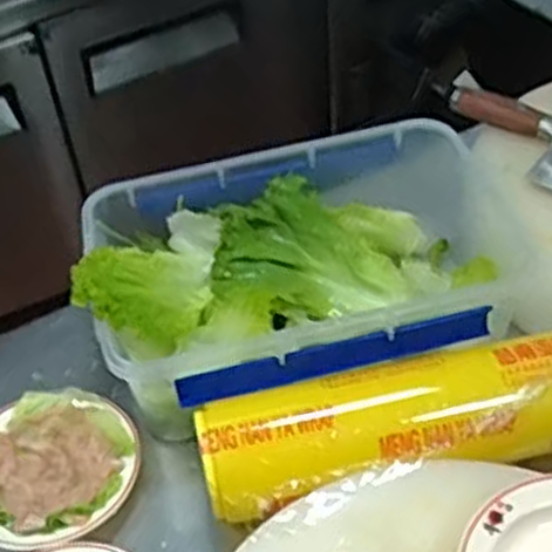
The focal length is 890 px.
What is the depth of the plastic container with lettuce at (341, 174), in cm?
85.7
